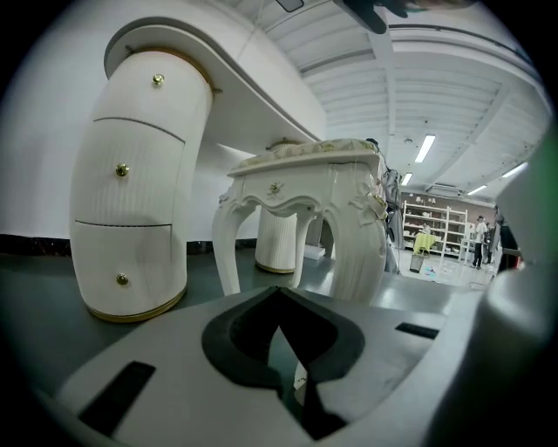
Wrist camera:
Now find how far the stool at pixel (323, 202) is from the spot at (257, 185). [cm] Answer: approx 11.4 centimeters
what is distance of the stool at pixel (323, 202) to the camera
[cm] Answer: The camera is 14.0 centimeters from the stool at pixel (323, 202).
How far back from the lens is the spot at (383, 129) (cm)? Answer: Somewhere near 216.4 centimeters.
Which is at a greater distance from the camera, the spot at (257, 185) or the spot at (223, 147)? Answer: Looks like the spot at (223, 147).
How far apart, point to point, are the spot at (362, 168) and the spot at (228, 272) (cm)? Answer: Estimated: 28.3 centimeters.
